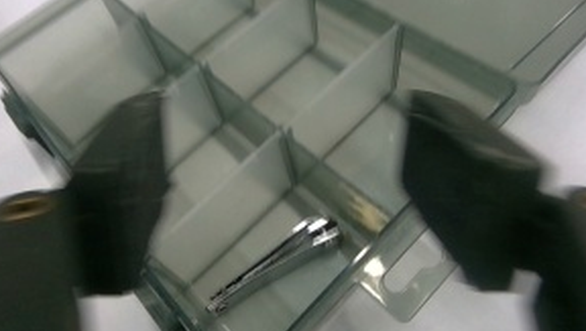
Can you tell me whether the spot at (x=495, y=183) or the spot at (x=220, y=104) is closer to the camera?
the spot at (x=495, y=183)
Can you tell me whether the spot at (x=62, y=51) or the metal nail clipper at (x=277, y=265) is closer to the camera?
the metal nail clipper at (x=277, y=265)
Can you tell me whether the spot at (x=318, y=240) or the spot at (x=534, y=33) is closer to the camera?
the spot at (x=318, y=240)
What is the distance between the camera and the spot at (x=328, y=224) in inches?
around 6.8 inches
